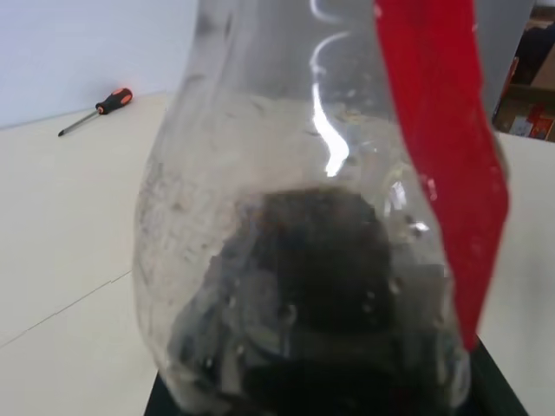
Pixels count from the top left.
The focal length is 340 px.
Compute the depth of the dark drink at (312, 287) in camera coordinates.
The dark drink at (312, 287) sits about 3.4 inches away.
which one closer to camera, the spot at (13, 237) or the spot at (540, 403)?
The spot at (540, 403).
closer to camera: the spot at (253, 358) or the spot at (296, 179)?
The spot at (253, 358).
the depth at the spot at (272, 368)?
Depth: 2.4 inches.
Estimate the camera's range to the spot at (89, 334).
It's roughly 9.3 inches from the lens.
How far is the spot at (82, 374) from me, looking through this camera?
About 8.3 inches.
